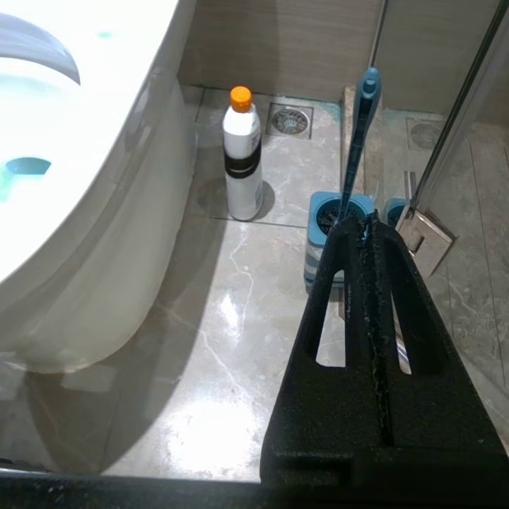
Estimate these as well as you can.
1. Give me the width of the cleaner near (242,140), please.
6.0 centimetres
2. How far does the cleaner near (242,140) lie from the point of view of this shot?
71.1 centimetres
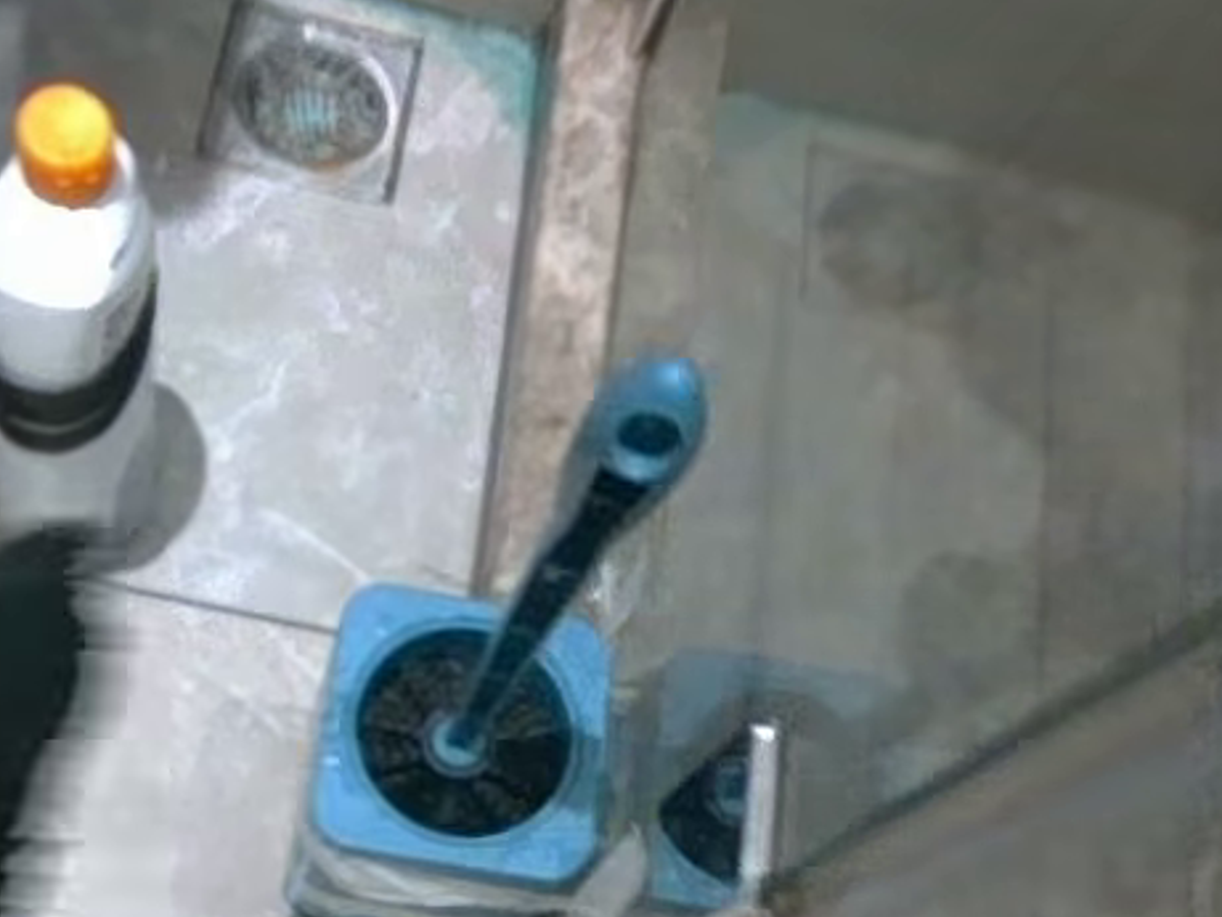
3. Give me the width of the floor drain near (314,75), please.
9.5 centimetres
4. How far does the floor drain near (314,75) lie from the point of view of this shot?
86.5 centimetres
